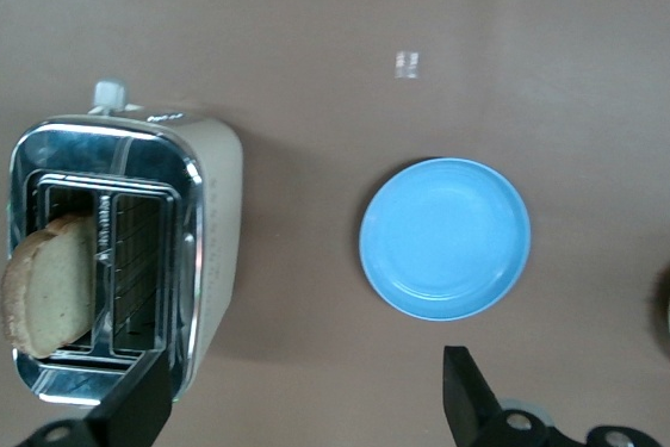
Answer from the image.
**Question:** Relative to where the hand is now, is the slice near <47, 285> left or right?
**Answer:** Left

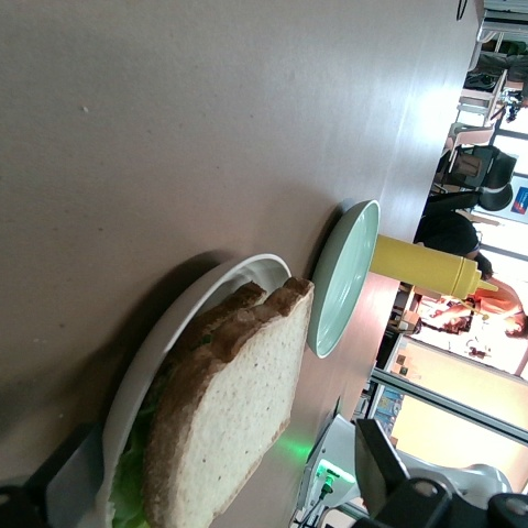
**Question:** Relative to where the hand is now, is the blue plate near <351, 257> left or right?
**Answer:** Right

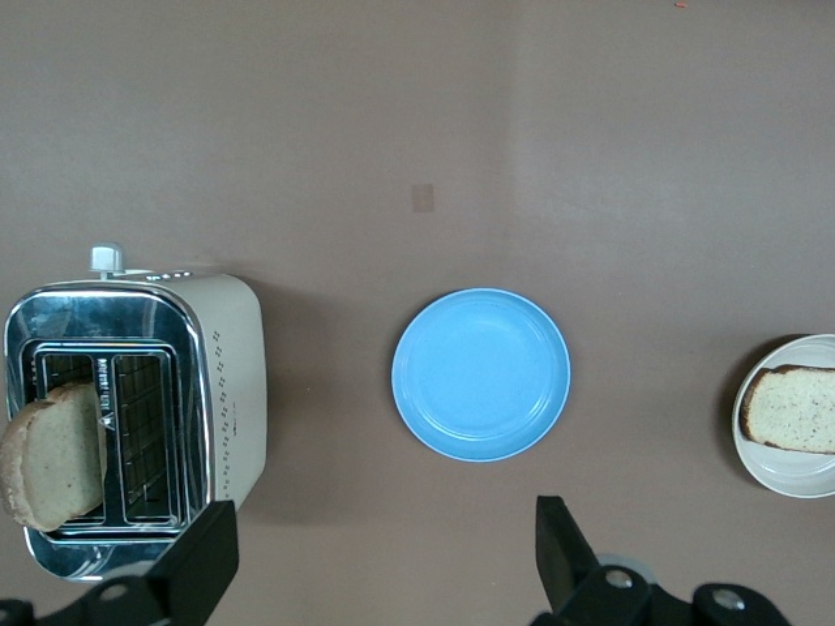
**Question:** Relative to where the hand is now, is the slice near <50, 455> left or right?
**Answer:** Left

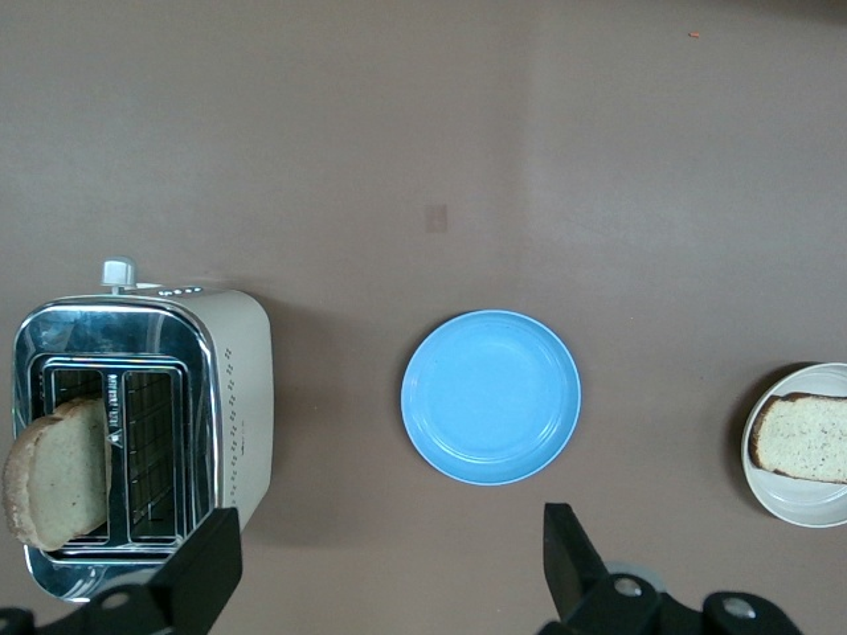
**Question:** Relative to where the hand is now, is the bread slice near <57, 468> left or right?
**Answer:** Left

